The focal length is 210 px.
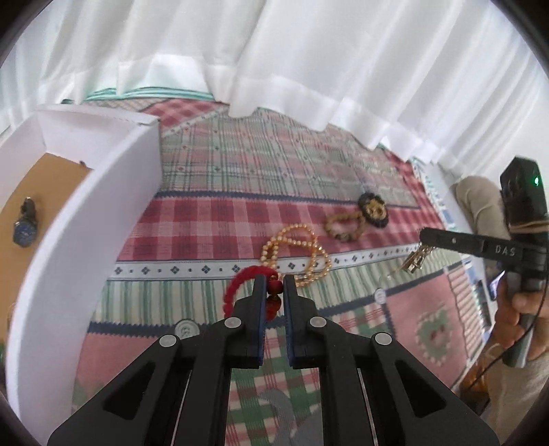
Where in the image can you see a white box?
[69,240]

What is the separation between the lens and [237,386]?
0.156 metres

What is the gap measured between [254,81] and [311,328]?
0.408 meters

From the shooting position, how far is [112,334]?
0.140 meters

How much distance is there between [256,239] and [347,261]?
12.7cm

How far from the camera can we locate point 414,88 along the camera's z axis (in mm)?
338

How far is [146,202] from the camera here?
0.717 ft

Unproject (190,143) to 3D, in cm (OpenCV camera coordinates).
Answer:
(-13.4, -13.6, 30.7)

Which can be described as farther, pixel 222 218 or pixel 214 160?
pixel 214 160

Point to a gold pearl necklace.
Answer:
(297,256)

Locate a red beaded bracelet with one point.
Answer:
(240, 286)

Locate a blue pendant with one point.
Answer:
[25,223]

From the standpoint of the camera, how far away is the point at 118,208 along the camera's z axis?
0.161 m

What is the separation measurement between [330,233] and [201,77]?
431 mm

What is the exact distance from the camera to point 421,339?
234mm

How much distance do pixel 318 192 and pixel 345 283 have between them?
0.490ft

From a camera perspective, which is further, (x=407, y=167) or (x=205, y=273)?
(x=407, y=167)

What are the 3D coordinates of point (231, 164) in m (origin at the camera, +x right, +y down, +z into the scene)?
(-0.062, -0.095, 0.306)

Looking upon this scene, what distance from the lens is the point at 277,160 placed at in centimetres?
34.4

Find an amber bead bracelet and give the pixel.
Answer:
(345, 226)

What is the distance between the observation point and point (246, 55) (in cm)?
27.5

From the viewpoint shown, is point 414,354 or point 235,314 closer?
point 235,314

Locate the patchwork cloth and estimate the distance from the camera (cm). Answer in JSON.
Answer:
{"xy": [240, 172], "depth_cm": 30.2}
